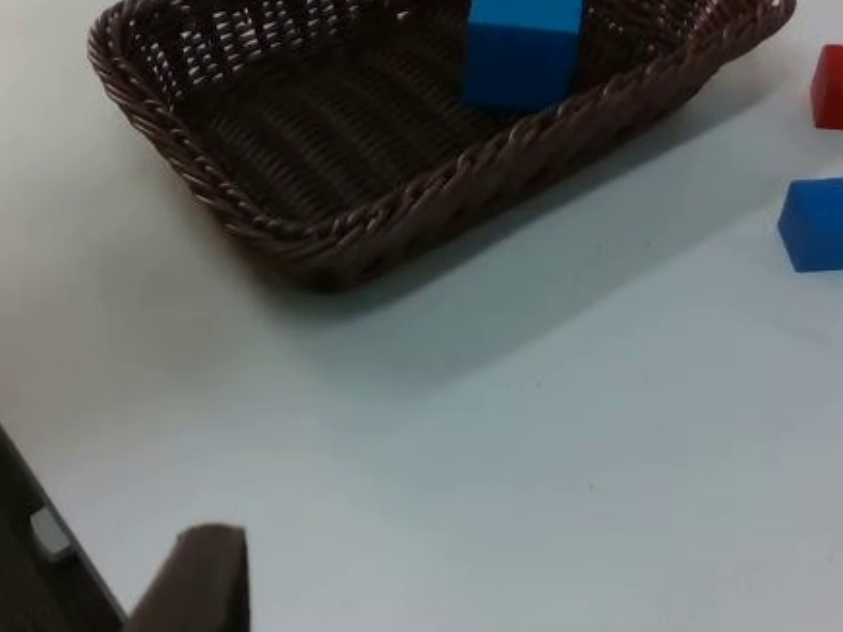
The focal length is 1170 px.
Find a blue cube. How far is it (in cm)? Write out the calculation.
Position in the image: (524, 20)
Edge pixels: (468, 29), (577, 43)
Apparent size = sqrt((577 - 468)^2 + (43 - 29)^2) = 110 px
Real size: about 5.0 cm
Depth = focal length * real size / apparent size = 1170 * 5.0 / 110 = 53.2 cm
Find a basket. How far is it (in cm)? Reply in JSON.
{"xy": [289, 70], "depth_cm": 60.9}
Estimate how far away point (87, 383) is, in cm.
48.9
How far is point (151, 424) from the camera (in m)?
0.47
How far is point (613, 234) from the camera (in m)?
0.53
